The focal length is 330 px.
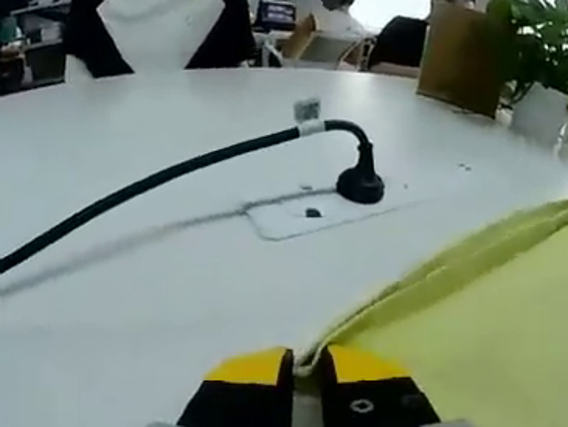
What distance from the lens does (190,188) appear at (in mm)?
234

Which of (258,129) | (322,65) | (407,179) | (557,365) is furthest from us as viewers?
(322,65)

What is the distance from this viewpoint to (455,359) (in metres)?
0.118

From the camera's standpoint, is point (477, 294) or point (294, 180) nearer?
point (477, 294)

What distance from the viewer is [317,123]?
19.2cm

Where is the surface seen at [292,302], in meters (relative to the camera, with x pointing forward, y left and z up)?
(0.154, -0.004, -0.043)

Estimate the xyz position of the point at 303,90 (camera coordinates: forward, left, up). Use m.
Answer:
(0.556, -0.033, 0.219)

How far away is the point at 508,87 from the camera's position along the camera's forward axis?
61.0cm

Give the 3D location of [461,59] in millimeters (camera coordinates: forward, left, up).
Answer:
(626, -415, 363)

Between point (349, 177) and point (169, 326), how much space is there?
16.4 centimetres

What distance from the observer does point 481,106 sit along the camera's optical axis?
2.151ft

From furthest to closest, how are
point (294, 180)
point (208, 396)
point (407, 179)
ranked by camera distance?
1. point (407, 179)
2. point (294, 180)
3. point (208, 396)

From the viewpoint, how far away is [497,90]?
2.033 ft

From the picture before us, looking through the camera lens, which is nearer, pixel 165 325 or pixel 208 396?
pixel 208 396

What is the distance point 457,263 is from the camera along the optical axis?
16.4cm

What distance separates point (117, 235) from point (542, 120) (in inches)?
31.60

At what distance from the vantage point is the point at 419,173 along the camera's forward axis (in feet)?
0.986

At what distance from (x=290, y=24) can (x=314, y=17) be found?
102.8cm

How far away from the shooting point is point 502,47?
0.553m

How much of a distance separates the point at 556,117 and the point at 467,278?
26.15 inches

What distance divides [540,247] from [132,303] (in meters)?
0.271

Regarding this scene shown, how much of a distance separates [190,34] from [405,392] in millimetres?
818

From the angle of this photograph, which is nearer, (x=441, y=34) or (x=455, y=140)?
(x=455, y=140)
